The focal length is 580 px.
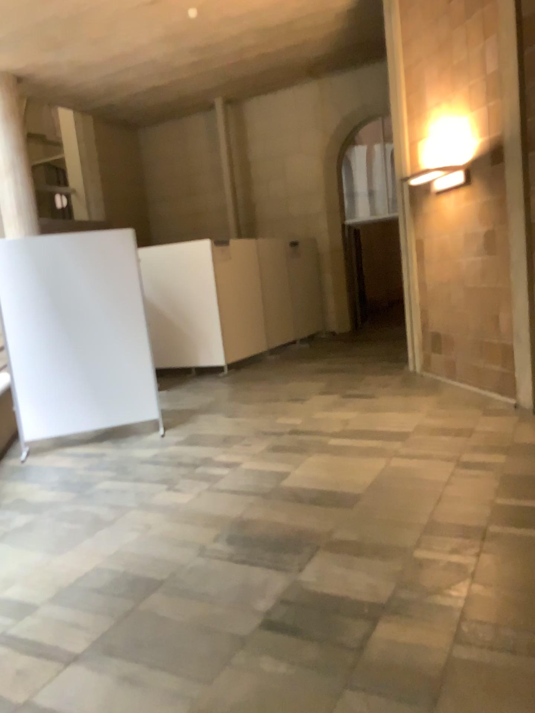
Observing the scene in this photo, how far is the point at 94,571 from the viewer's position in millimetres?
2994

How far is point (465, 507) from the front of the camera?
3.30 metres

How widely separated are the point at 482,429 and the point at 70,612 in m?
3.28

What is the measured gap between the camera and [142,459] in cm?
476

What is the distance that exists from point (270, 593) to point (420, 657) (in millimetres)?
746

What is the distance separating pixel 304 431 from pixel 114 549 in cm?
212

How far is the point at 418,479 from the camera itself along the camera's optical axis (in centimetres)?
378

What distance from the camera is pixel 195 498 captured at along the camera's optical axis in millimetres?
3822

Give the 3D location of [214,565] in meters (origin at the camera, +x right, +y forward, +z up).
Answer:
(-0.27, 2.93, -1.06)

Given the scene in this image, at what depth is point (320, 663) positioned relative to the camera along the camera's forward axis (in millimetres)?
2143

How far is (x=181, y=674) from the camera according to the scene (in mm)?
2154

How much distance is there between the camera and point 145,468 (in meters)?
4.54

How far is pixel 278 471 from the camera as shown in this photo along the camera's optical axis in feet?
13.7

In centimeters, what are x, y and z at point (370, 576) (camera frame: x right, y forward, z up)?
(47, 269, -103)

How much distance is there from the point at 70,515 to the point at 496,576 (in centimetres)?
259

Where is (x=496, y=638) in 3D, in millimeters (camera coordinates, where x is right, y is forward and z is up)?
(854, 2186, -1065)
